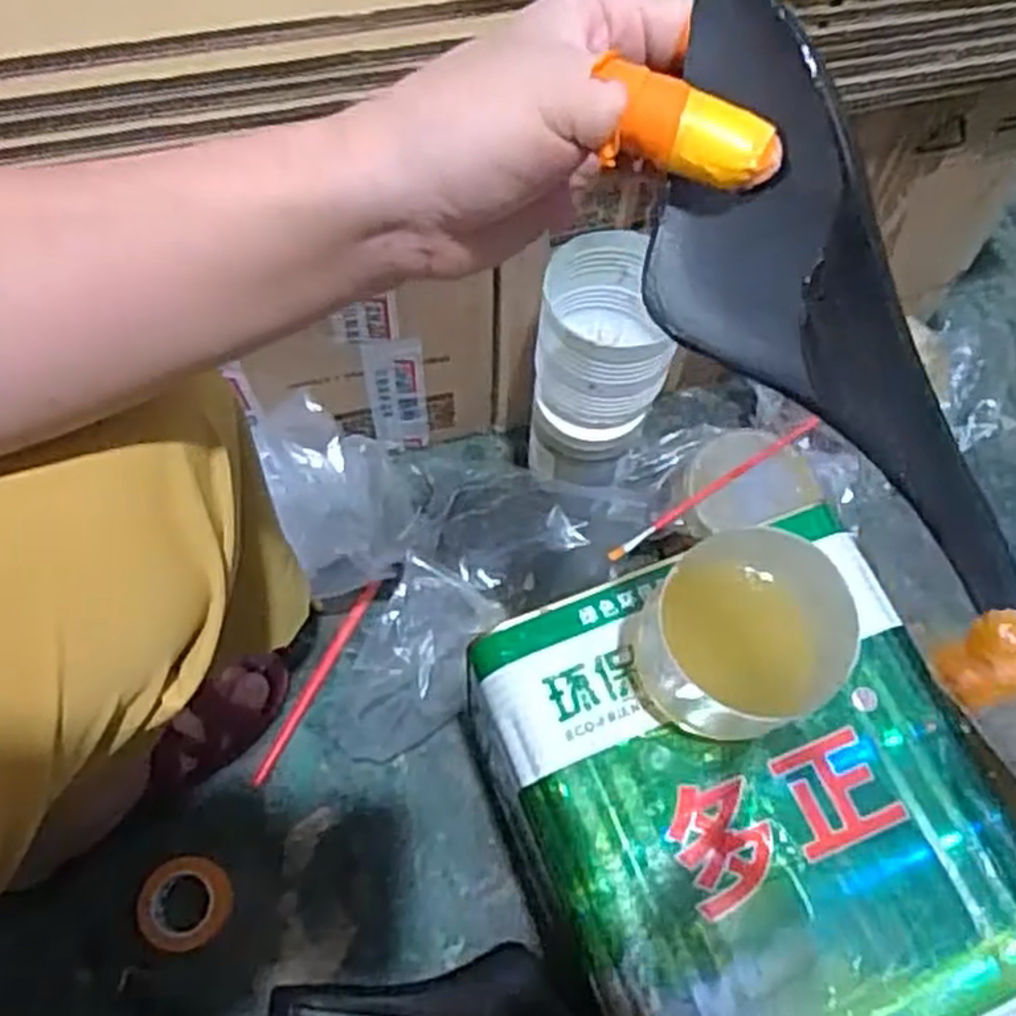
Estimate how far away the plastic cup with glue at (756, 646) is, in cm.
45.3
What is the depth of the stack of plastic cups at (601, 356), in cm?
66.7
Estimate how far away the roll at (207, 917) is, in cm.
66.3
